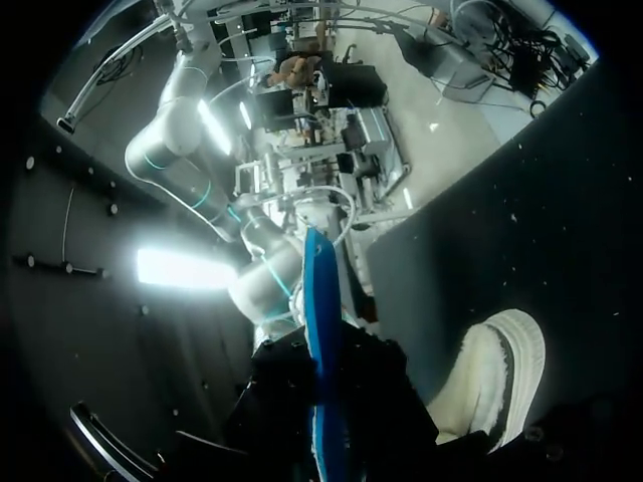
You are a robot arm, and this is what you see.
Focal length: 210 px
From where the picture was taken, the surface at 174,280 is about 197.2 cm away.
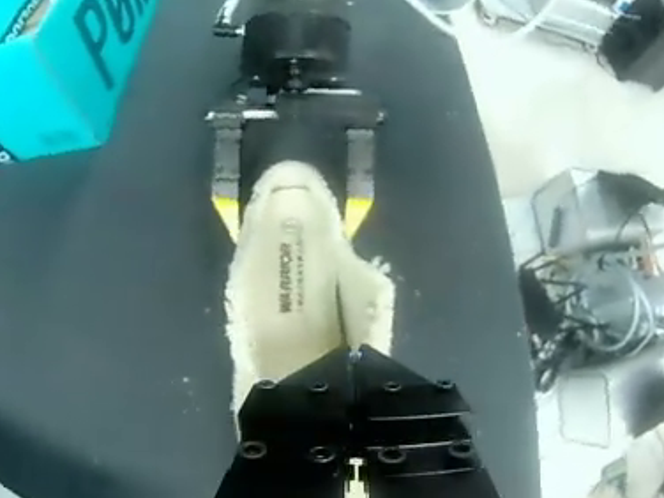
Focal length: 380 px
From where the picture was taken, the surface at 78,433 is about 24.0 cm away.
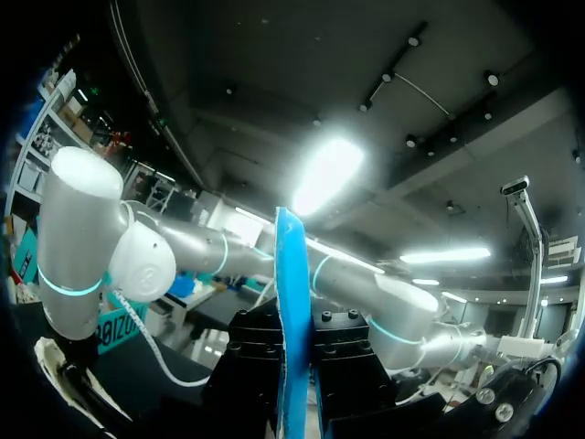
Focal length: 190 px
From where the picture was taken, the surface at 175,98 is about 222.5 cm away.
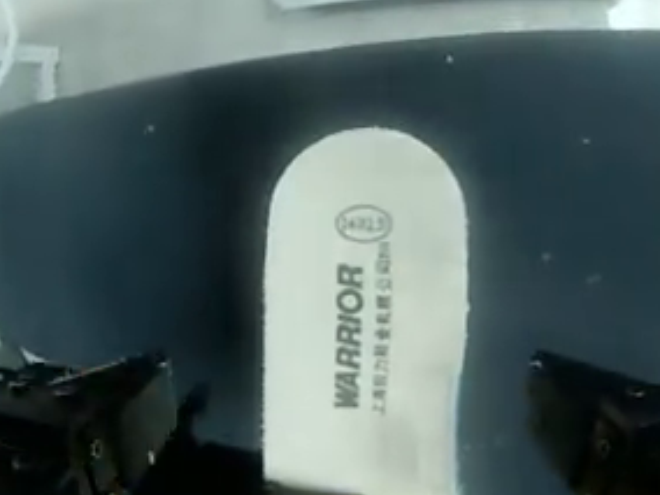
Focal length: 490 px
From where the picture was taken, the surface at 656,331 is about 28.0 cm away.
